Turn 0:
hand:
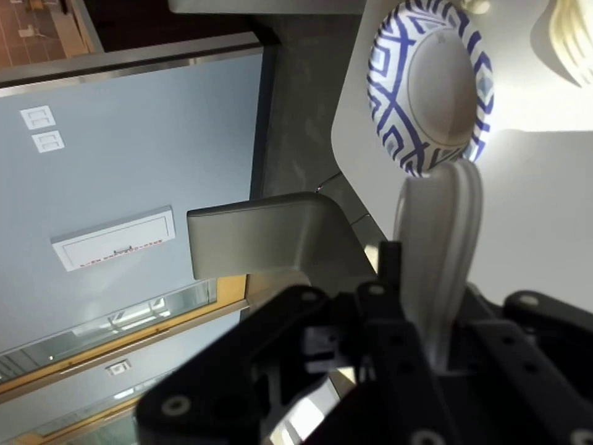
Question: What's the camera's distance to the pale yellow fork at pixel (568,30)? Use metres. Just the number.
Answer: 0.28

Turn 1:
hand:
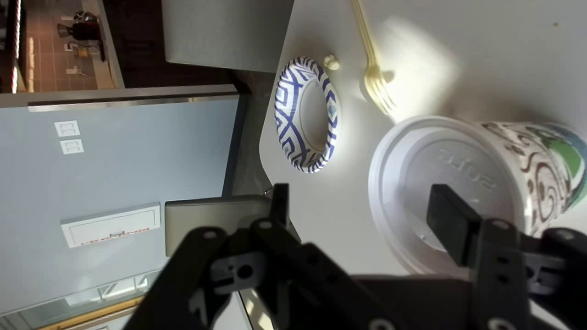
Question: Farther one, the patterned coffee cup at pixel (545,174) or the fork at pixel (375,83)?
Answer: fork

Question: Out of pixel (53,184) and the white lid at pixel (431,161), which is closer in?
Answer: white lid at pixel (431,161)

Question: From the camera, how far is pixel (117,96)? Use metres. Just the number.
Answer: 1.98

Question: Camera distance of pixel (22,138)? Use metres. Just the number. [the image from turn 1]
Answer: 1.81

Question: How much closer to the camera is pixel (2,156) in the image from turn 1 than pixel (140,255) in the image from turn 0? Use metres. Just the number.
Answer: 1.14

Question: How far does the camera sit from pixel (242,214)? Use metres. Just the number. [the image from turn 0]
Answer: 1.32

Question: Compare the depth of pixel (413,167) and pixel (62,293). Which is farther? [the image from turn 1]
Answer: pixel (62,293)

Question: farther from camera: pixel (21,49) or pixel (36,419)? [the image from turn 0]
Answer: pixel (36,419)

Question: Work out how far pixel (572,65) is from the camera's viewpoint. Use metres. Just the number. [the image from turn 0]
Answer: 0.28

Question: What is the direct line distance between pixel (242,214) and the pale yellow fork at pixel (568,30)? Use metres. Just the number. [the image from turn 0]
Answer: 1.10

